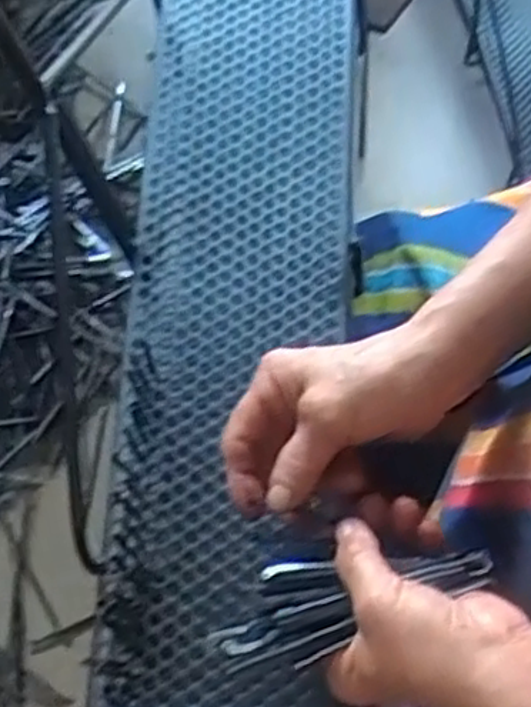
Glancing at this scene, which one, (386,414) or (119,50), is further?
(119,50)

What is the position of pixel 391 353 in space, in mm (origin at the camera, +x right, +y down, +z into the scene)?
(63, 0, 453)

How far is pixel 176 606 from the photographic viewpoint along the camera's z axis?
526mm

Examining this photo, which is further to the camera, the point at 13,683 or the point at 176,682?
the point at 13,683

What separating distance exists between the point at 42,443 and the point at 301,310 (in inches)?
8.48

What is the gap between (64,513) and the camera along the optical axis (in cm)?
65.0

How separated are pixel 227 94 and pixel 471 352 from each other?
0.29 m

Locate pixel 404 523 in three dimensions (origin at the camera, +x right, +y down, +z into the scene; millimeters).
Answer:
(71, 86, 458)

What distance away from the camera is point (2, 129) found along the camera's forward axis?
752 mm

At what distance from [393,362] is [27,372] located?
32.1 centimetres

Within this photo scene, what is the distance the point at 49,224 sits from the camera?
694 millimetres

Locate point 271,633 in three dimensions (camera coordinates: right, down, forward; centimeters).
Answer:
(0.3, 13.4, 43.4)

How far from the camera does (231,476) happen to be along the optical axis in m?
0.48

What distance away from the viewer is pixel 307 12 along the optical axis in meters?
0.67

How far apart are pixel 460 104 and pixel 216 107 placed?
800mm

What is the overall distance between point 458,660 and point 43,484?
0.36 m

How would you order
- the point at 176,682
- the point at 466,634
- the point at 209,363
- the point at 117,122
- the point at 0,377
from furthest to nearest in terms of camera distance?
the point at 117,122 > the point at 0,377 > the point at 209,363 > the point at 176,682 > the point at 466,634

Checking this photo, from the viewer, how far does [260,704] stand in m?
0.50

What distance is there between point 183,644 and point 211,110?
0.36 metres

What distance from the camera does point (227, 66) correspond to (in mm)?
659

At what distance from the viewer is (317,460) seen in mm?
455

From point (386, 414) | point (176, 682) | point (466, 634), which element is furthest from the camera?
point (176, 682)
